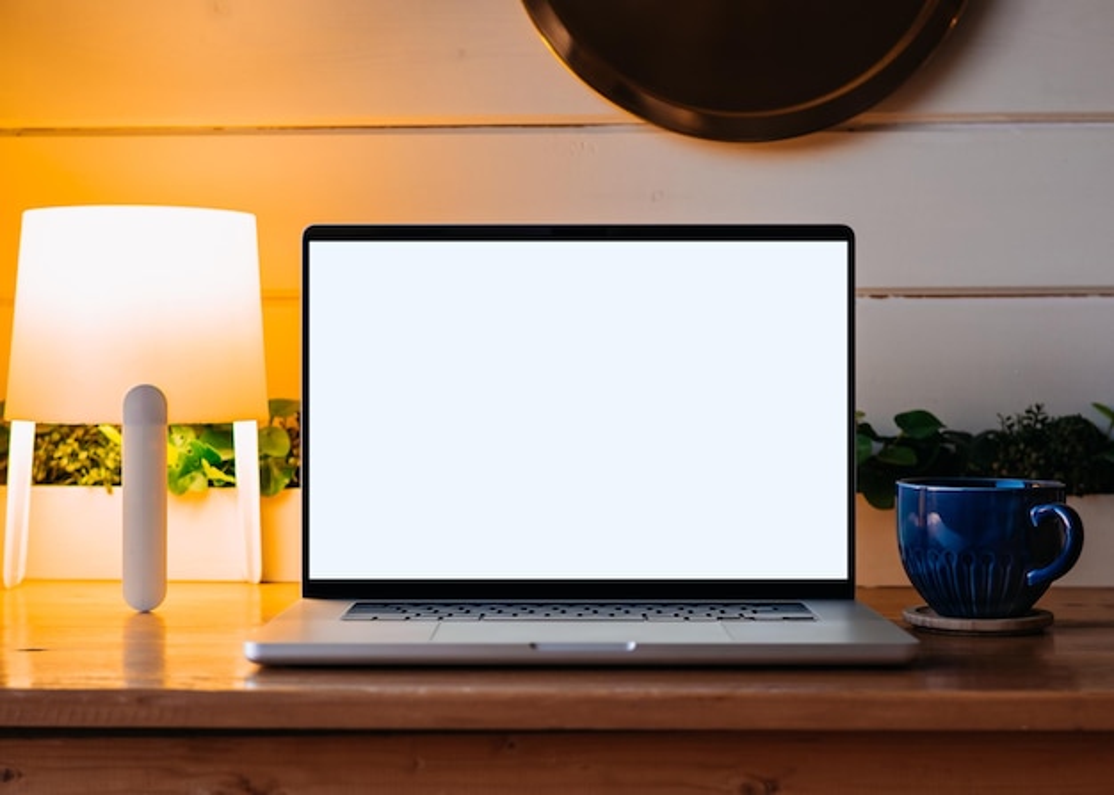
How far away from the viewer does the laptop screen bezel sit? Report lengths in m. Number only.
1.32

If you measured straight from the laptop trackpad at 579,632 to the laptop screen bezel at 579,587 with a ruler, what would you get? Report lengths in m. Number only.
0.12

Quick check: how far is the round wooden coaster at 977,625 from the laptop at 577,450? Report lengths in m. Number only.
0.27

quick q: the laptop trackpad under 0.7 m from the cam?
no

